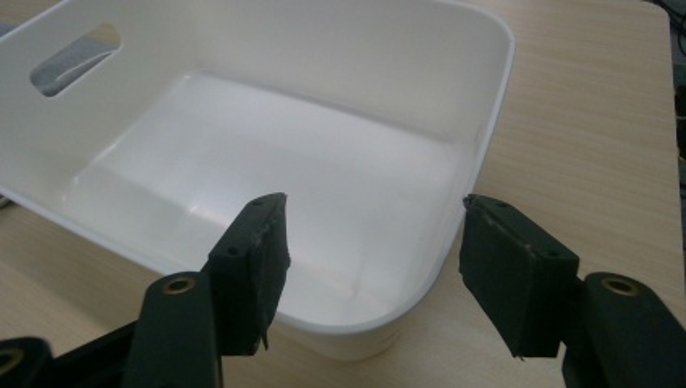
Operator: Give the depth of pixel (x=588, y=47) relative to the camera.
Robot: That's 0.332 meters.
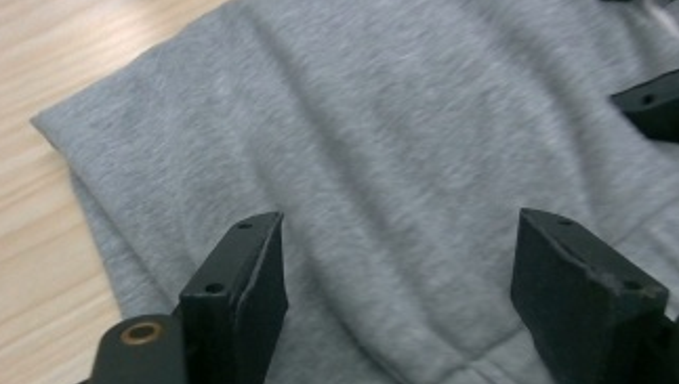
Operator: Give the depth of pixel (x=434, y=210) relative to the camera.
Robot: That's 0.108 meters.
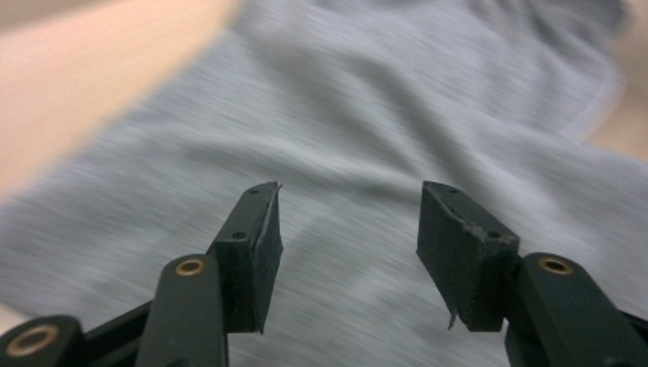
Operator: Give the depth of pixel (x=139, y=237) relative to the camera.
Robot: That's 0.129 meters.
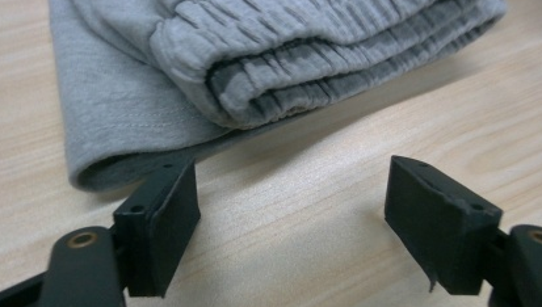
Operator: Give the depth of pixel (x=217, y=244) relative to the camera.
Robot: That's 0.101 meters.
